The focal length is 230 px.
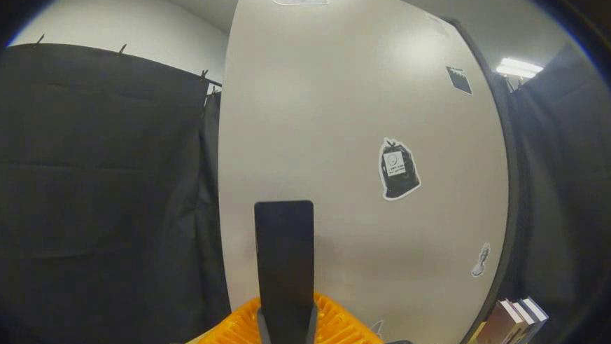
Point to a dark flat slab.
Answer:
[284,256]

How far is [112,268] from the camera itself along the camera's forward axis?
55.8 cm

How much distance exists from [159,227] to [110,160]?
1.278 ft

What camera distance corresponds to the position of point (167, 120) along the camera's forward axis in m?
0.96

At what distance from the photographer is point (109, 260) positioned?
0.56 metres

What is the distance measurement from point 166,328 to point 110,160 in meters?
0.85

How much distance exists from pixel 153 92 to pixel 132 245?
32.87 inches

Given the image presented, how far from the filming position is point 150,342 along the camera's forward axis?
51.9 centimetres

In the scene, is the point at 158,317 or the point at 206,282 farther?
the point at 206,282

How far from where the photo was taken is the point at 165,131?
942mm

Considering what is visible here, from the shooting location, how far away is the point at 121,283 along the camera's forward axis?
564 millimetres

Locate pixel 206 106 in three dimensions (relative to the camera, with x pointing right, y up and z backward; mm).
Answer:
(-576, 461, -1221)

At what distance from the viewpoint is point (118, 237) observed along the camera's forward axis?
2.063 ft

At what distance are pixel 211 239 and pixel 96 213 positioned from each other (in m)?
0.54

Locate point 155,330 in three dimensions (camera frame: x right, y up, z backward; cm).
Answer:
(-62.9, -74.3, -57.4)

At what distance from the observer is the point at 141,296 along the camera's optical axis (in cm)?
61.1

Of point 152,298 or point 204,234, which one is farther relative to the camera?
point 204,234

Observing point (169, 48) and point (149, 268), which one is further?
point (169, 48)
